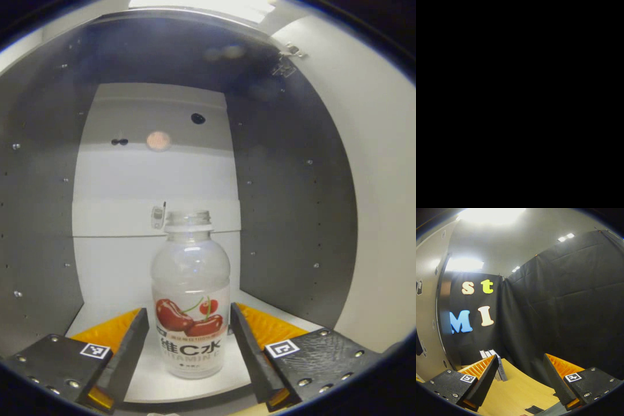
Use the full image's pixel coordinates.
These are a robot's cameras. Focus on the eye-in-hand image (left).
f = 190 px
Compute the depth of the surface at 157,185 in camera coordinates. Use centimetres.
38.2
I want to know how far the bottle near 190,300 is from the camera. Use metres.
0.108
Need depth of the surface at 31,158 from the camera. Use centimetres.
14.4
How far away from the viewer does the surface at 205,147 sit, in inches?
17.1
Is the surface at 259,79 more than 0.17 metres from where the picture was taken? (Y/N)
Y.
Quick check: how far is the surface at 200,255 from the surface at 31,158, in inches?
9.5
